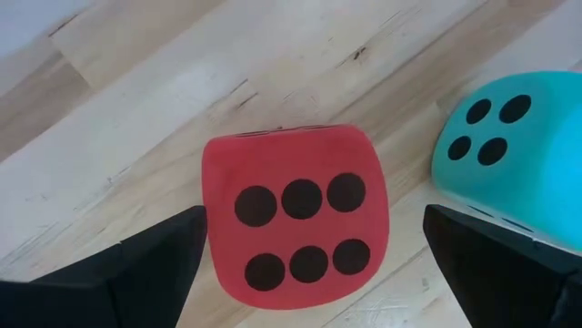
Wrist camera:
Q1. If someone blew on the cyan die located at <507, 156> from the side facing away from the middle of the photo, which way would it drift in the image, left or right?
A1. Left

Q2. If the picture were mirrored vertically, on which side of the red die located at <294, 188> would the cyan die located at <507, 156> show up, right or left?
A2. Right

